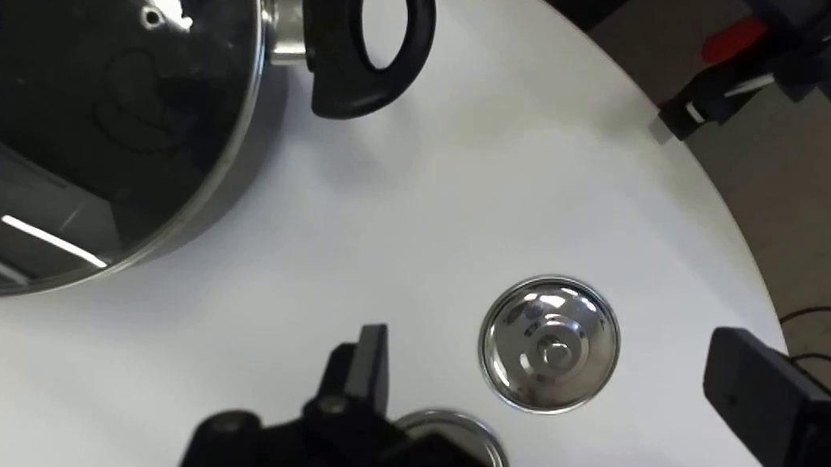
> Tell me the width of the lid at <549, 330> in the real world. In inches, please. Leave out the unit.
3.7
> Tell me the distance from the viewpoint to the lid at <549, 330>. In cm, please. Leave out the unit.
38.5
